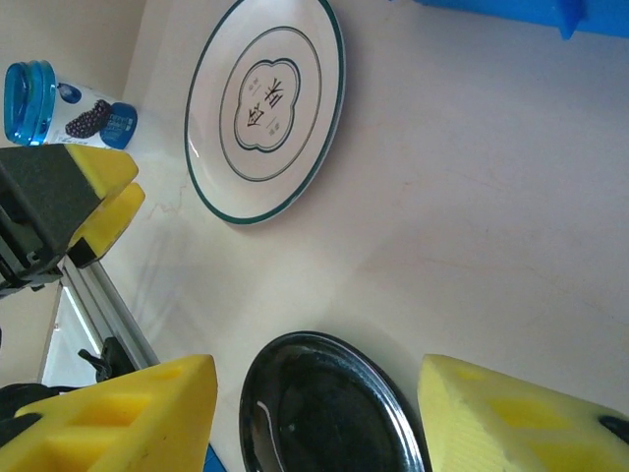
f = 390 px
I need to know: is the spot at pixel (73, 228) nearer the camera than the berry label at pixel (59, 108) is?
Yes
